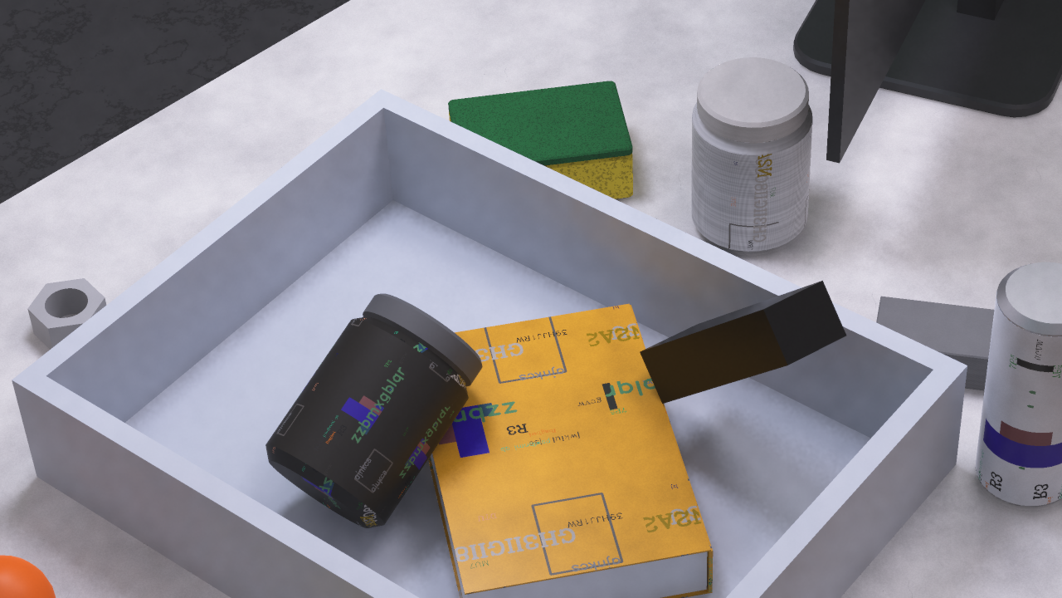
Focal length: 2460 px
**Question:** Check whether the block near (743,343) lies at a greater depth than the nut near (63,305).
**Answer:** no

**Question:** Check whether pixel (1031,187) lies at a greater depth than the jar near (374,410).
**Answer:** yes

**Question:** distance camera the book near (567,469)
A rough figure will do.
**Answer:** 1.3 m

**Question:** Camera-to-pixel (20,584) range? A rough figure will do.
**Answer:** 1.2 m

**Question:** Give me the range from the camera to pixel (886,296). A rough figure will do.
**Answer:** 1.4 m

**Question:** what is distance of pixel (260,242) to the camera
A rough figure will do.
**Answer:** 1.4 m

